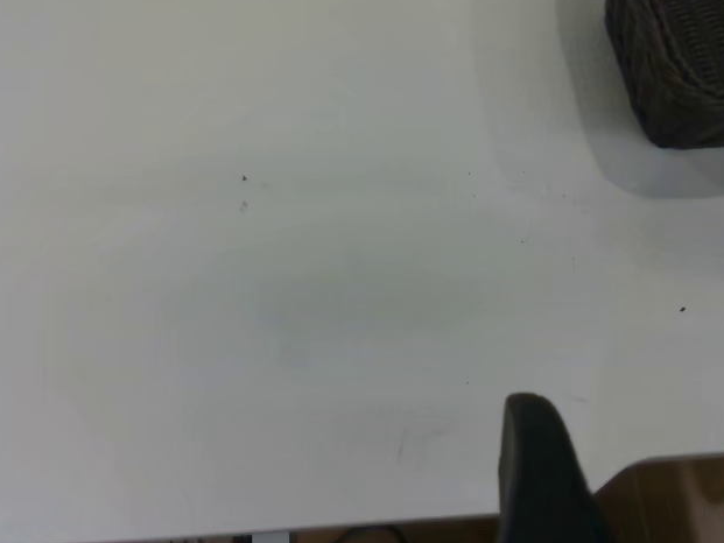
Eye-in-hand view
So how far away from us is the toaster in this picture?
not in view
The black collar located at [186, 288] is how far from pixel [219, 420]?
not in the image
